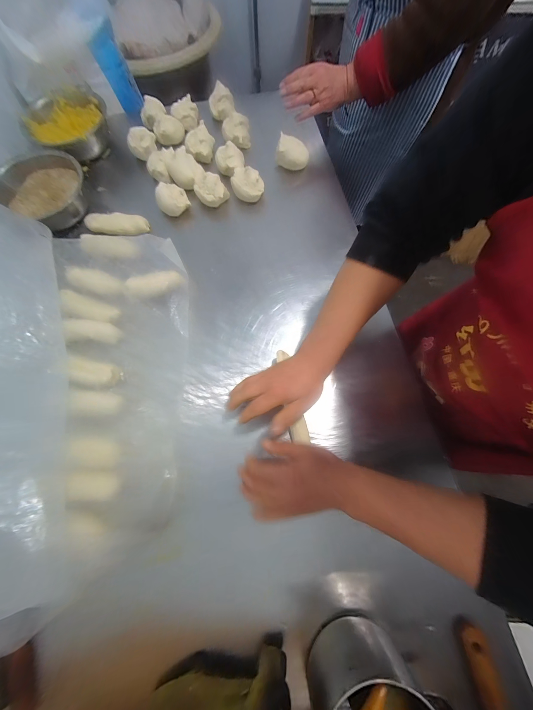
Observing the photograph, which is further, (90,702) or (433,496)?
(90,702)

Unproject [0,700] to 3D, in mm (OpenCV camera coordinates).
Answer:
(-356, 463, 325)

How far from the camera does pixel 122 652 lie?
0.421m

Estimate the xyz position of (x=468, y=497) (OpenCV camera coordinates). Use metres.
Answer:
(0.220, 0.155, 0.265)

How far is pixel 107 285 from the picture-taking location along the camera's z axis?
1.630ft

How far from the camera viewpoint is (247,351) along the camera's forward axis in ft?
1.580

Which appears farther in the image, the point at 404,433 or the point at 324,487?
the point at 404,433

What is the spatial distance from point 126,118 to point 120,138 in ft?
0.310

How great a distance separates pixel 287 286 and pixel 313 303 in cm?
6.9

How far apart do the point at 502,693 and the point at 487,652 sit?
3.9 centimetres

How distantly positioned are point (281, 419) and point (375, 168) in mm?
886

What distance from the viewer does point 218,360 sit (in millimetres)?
477

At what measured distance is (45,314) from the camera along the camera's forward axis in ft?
1.391

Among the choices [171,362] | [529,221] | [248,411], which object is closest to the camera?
[529,221]

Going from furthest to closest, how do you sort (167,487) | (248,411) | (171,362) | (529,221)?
(171,362)
(167,487)
(248,411)
(529,221)

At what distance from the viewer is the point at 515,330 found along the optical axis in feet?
0.826

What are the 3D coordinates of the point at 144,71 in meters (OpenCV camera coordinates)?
(-0.422, -0.983, 0.839)

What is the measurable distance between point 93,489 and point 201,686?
0.303m

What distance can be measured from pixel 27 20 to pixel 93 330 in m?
0.976

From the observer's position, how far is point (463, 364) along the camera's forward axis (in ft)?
1.149

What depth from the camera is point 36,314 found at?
41.4 centimetres

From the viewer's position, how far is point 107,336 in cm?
47.0

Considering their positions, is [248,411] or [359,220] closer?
[248,411]
